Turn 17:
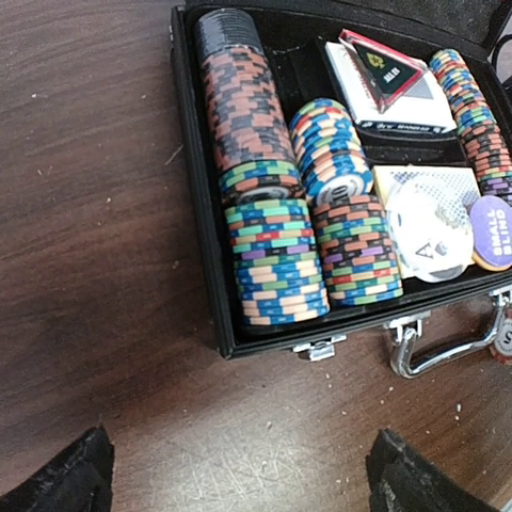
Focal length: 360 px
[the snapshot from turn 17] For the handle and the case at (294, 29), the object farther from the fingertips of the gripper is the handle.
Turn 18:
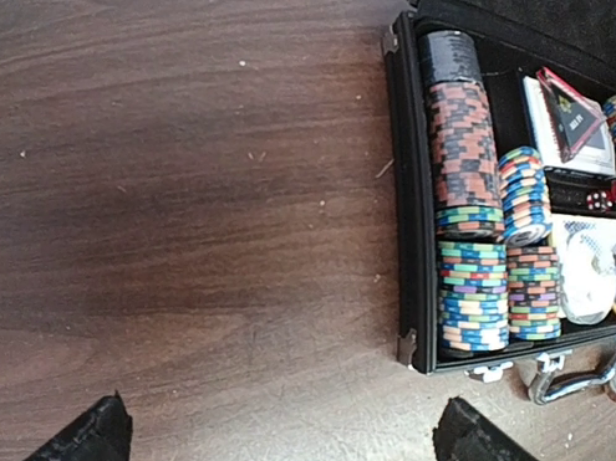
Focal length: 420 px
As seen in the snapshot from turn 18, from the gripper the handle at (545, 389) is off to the right.
